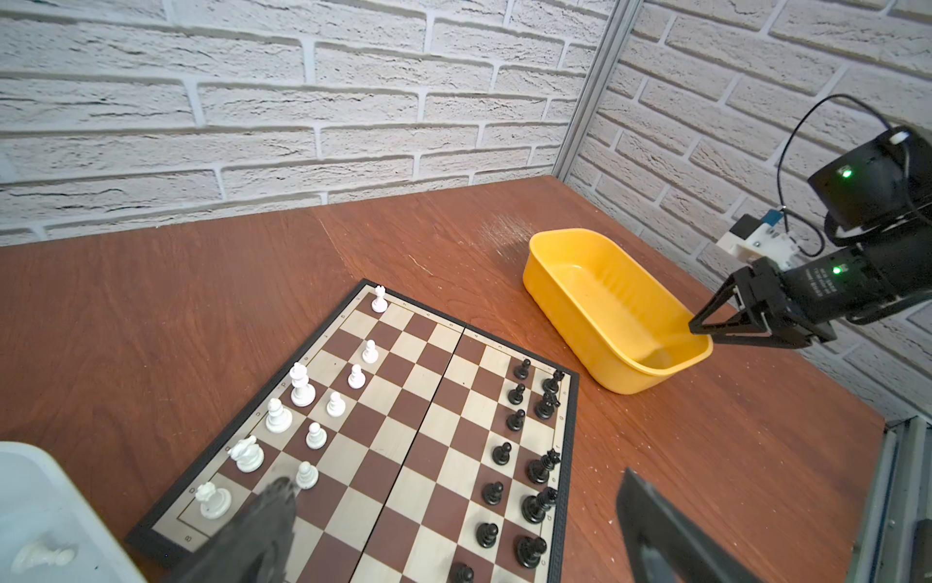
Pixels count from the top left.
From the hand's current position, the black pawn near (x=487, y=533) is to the right.
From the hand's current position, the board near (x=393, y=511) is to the left.
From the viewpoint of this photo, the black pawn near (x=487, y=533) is 0.250 m away.
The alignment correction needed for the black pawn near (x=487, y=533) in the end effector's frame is 0.024 m right and 0.171 m down.
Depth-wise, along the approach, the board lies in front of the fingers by 0.102 m.
